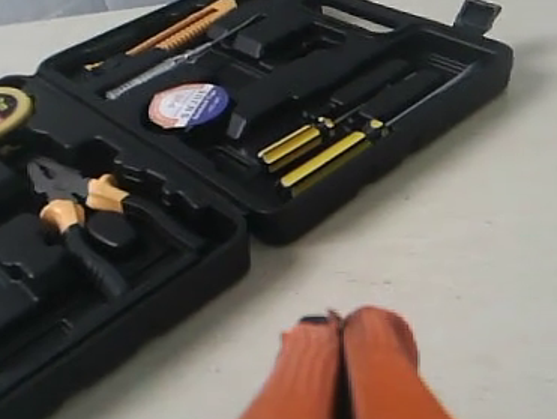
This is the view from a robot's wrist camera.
does the camera sit more than 10 inches from the spot at <536, 56>
Format: JSON
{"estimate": true}

The spot at <78, 65> closer than 40 inches to the lens? Format: JSON
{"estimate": true}

What's the z-distance of the spot at <198, 80> from the camera, in inches? Format: JSON
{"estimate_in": 19.6}

Given the spot at <249, 361> and the spot at <239, 191>, return the one farther from the camera. Format: JSON
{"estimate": "spot at <239, 191>"}

What's the depth of the spot at <284, 250> in this frame, in inches? Format: JSON
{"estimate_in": 15.5}

Find the distance between the spot at <114, 244> and the camera. (in inches) Format: JSON
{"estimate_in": 15.2}

